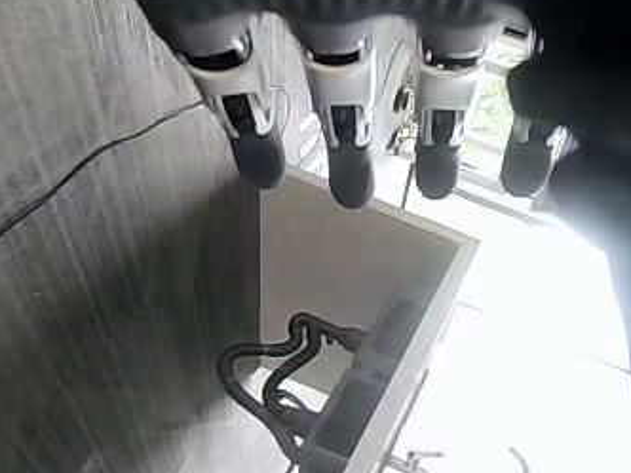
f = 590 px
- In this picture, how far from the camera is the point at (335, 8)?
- 8.4 centimeters.
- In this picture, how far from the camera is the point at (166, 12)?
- 9.2 centimeters.
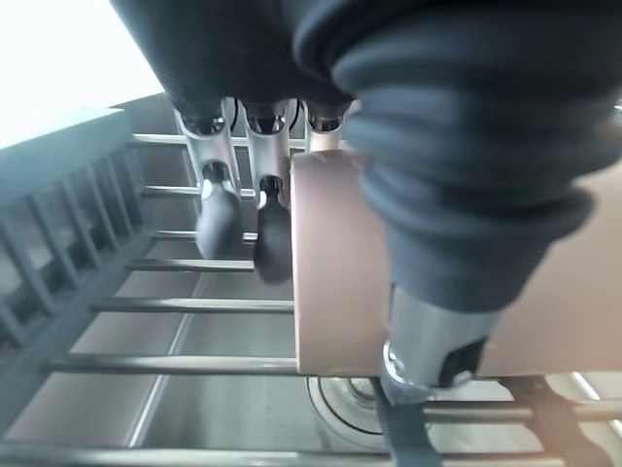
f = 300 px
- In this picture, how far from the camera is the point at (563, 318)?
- 8.2 centimeters.
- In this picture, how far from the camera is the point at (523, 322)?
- 8.3 centimeters.
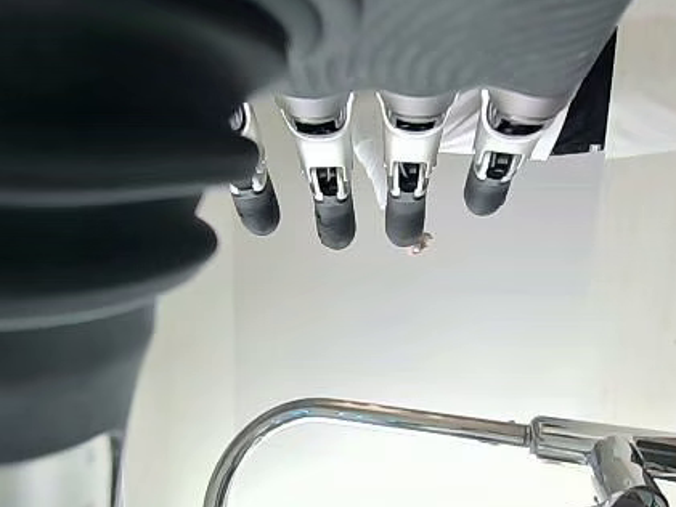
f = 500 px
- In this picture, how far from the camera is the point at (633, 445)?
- 37.5 centimeters.
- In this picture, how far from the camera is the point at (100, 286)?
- 5.9 centimeters.
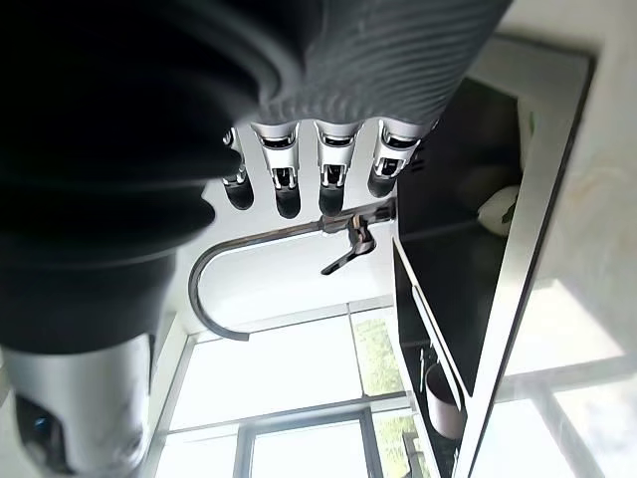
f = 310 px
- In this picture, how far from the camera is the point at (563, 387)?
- 12.6 centimeters.
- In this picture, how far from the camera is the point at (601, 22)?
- 7.0 centimeters.
